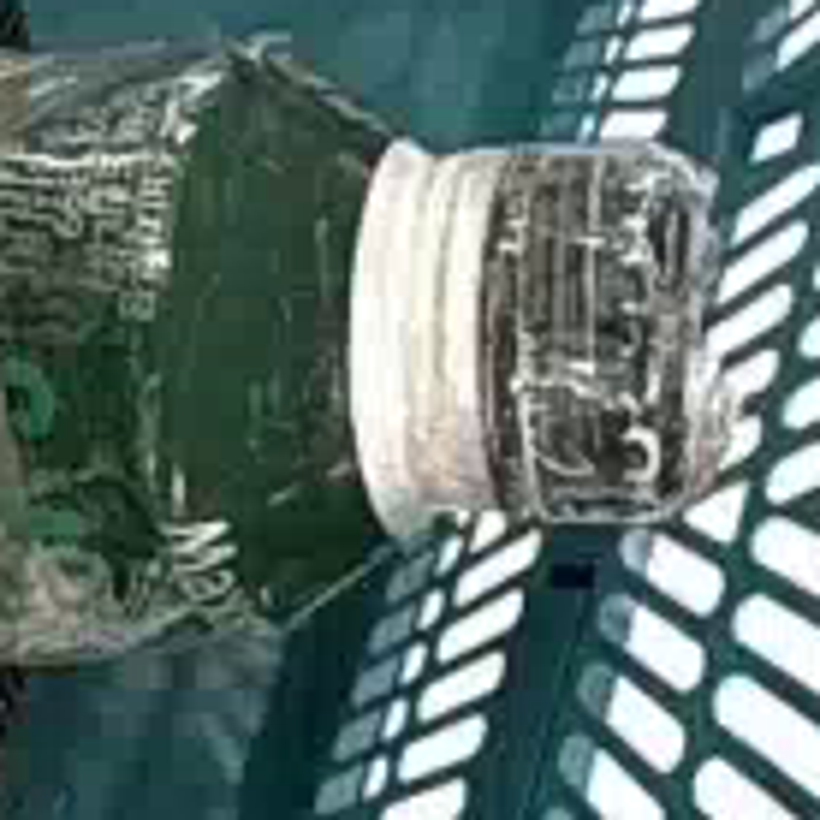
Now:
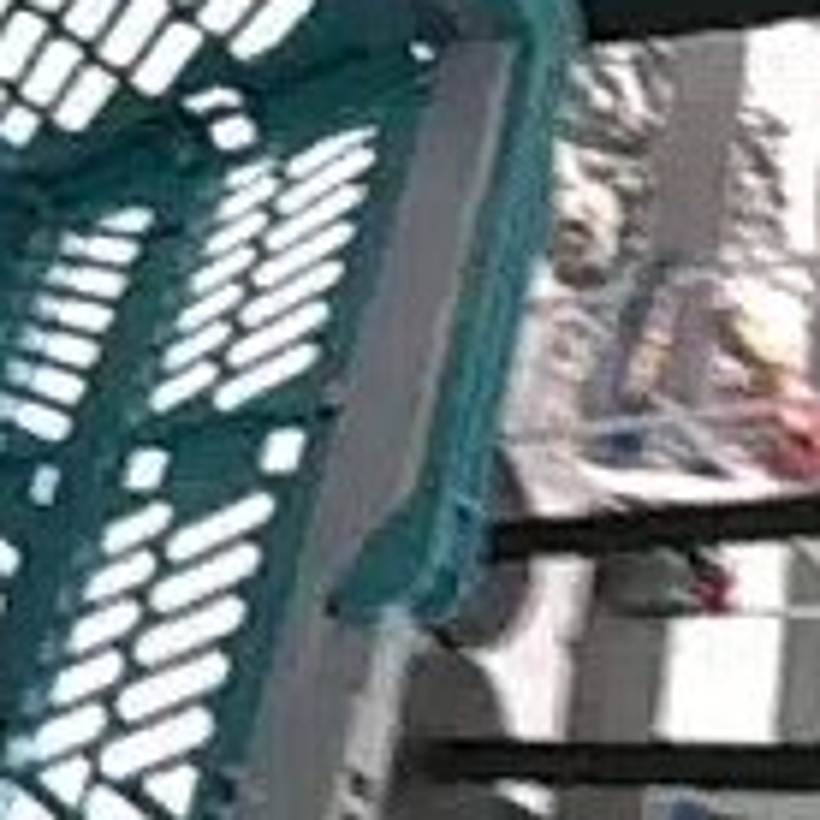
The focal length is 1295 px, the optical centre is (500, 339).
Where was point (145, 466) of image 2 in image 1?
[776, 132]
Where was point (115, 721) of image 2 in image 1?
[780, 435]
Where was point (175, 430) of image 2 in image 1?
[815, 77]
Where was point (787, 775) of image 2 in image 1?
out of view
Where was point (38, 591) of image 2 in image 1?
hidden
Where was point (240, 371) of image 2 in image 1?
out of view
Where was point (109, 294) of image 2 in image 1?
out of view
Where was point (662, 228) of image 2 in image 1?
out of view
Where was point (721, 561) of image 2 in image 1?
out of view
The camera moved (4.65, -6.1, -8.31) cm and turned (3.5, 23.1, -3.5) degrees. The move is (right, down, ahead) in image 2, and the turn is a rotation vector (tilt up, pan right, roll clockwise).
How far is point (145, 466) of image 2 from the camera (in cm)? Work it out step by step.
Match in image 1: (776, 132)
Lens distortion: small
With the camera's turn undone = (776, 132) rotated by (-3.5, -23.1, 3.5) degrees = (256, 215)
Parallax in y = 215 - 466 = -251 px
Pixels from centre = 215 - 339 = -124 px
Depth = (focal length * move down - pixels from centre * move ahead) / parallax = (1295 * (-6.1) - (-124) * (-8.31)) / (-251) = (-7899.5 - 1030.44) / (-251) = -8929.94 / (-251) = 35.6 cm
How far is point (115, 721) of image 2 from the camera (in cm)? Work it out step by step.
Match in image 1: (780, 435)
Lens distortion: small
With the camera's turn undone = (780, 435) rotated by (-3.5, -23.1, 3.5) degrees = (242, 516)
Parallax in y = 516 - 721 = -205 px
Pixels from centre = 516 - 339 = 177 px
Depth = (focal length * move down - pixels from centre * move ahead) / parallax = (1295 * (-6.1) - 177 * (-8.31)) / (-205) = (-7899.5 - (-1470.87)) / (-205) = -6428.63 / (-205) = 31.4 cm
